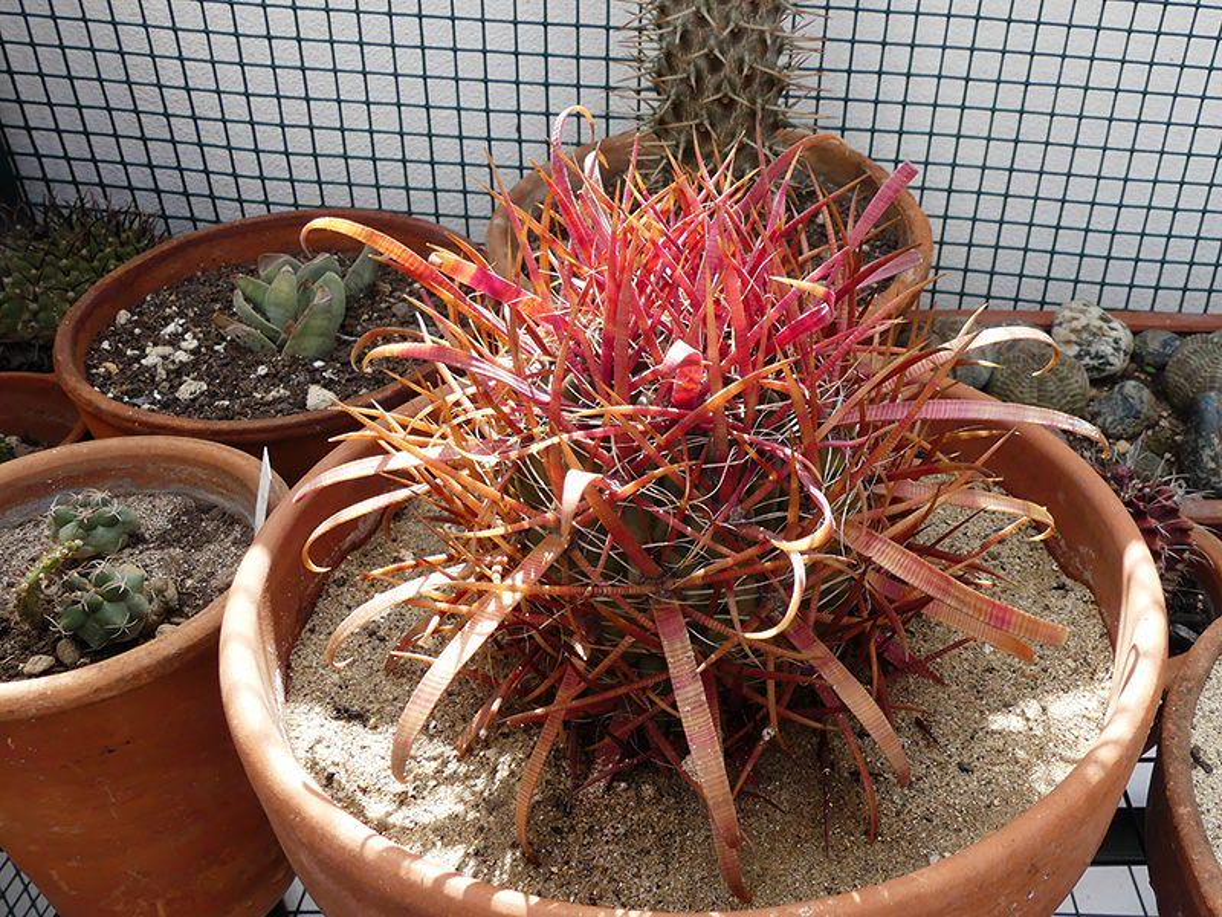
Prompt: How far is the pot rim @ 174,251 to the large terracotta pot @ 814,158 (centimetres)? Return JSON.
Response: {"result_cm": 30.9}

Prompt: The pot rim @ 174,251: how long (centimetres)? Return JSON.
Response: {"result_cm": 19.4}

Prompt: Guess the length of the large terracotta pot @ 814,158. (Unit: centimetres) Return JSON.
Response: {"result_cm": 18.6}

